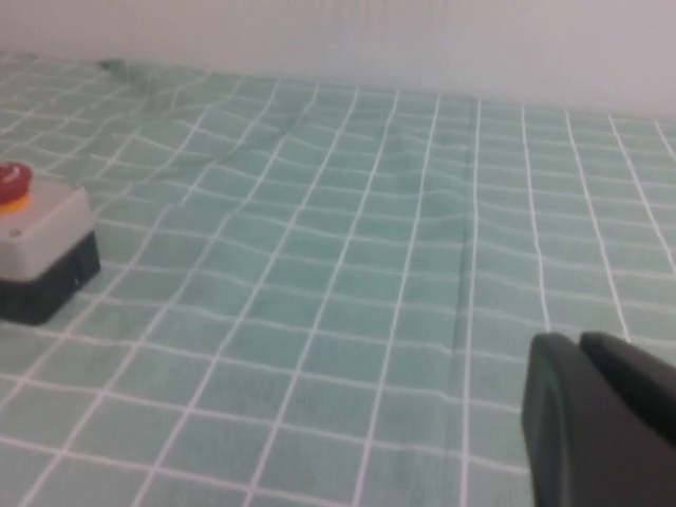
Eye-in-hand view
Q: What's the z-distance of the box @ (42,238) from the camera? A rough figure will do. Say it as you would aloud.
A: Thirty-eight centimetres.
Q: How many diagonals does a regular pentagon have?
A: A regular pentagon has five diagonals.
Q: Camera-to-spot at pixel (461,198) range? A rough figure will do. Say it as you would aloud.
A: Fifty-five centimetres.
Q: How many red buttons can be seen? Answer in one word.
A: One
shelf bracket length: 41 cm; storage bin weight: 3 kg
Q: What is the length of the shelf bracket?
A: The shelf bracket is 41 cm long.
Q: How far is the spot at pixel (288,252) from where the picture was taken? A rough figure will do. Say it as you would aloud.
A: Forty-seven centimetres.
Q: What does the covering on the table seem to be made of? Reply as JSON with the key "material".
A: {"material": "fabric"}
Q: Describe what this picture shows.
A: A surface covered in a pale green cloth with a white grid pattern stretches toward a plain light wall, with part of a grey and black box with a red button at the left and dark gripper fingers at the lower right.
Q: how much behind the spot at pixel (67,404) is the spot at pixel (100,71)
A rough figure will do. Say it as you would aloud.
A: Forty-six centimetres.
